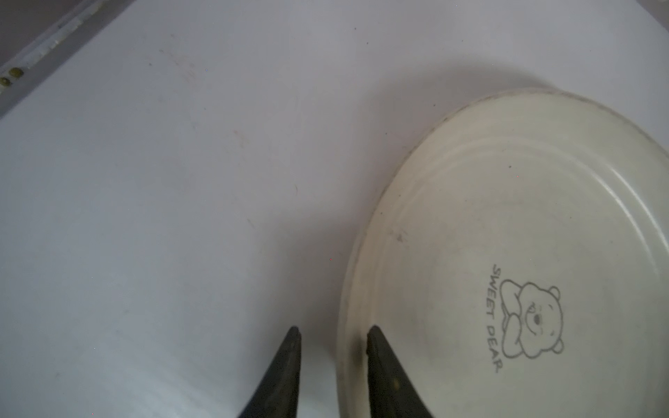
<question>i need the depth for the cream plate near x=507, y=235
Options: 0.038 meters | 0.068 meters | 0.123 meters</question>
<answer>0.123 meters</answer>
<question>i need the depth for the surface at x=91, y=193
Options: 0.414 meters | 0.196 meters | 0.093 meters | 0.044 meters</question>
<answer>0.093 meters</answer>
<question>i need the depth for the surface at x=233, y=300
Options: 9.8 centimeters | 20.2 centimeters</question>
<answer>9.8 centimeters</answer>
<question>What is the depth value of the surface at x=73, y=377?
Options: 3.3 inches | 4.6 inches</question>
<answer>3.3 inches</answer>
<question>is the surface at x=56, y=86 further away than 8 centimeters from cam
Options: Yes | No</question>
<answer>Yes</answer>
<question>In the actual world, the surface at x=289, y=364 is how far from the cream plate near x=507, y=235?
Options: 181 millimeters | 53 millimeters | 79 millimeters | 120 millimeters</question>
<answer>120 millimeters</answer>
